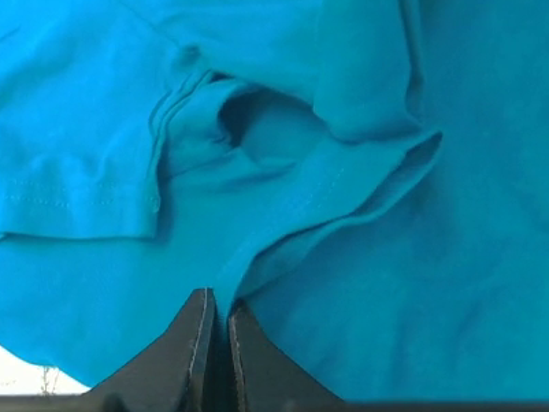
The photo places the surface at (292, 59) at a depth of 20 cm.
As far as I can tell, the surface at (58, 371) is 21 cm from the camera.
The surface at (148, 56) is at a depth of 22 cm.
